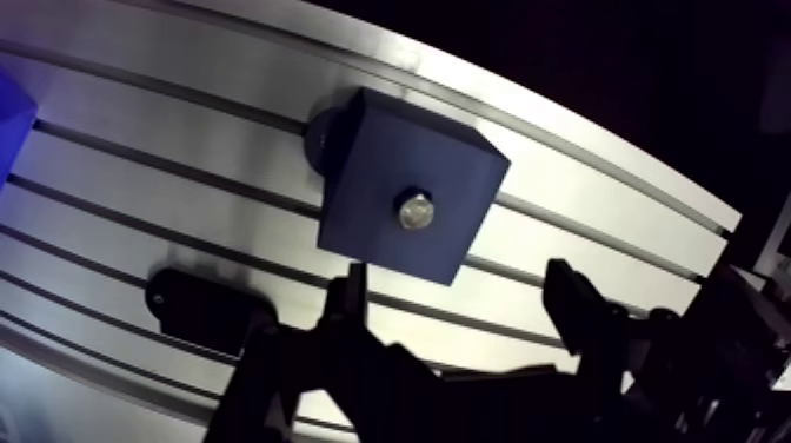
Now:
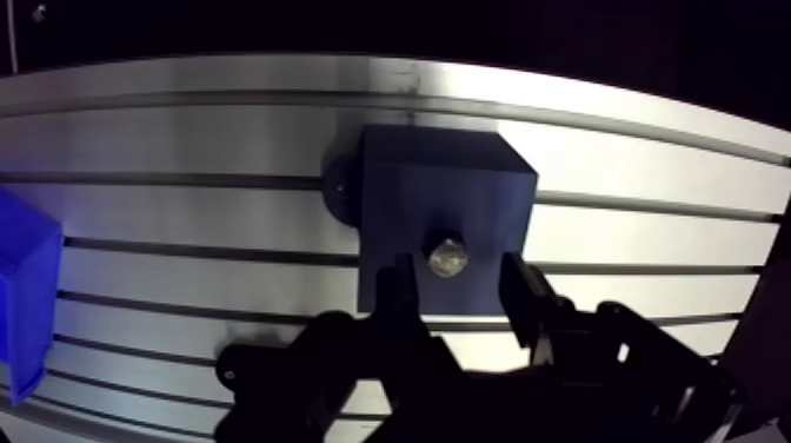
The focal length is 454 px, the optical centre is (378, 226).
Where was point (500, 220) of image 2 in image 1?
[468, 194]
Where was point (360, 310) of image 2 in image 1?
[319, 246]
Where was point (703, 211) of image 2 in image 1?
[635, 253]
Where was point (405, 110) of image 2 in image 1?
[400, 84]
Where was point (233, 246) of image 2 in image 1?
[201, 168]
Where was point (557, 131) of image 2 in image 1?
[526, 141]
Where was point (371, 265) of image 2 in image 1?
[343, 204]
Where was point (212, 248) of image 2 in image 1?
[179, 165]
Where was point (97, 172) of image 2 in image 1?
[90, 62]
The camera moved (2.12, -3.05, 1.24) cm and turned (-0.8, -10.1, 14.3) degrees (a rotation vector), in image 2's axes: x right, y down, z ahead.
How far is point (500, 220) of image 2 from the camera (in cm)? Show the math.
In image 1: (468, 194)
Lens distortion: small
Without the rotation = (468, 194) rotated by (0.8, 10.1, -14.3) degrees = (542, 153)
Parallax in y = 153 - 220 = -67 px
Pixels from centre = 153 - 226 = -73 px
Depth = (focal length · move down - pixels from centre · move ahead) / parallax = (454 · (-3.05) - (-73) · 1.24) / (-67) = (-1384.7 - (-90.52)) / (-67) = -1294.18 / (-67) = 19.3 cm
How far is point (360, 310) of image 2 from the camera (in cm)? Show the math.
In image 1: (319, 246)
Lens distortion: small
Without the rotation = (319, 246) rotated by (0.8, 10.1, -14.3) degrees = (404, 244)
Parallax in y = 244 - 310 = -66 px
Pixels from centre = 244 - 226 = 18 px
Depth = (focal length · move down - pixels from centre · move ahead) / parallax = (454 · (-3.05) - 18 · 1.24) / (-66) = (-1384.7 - 22.32) / (-66) = -1407.02 / (-66) = 21.3 cm
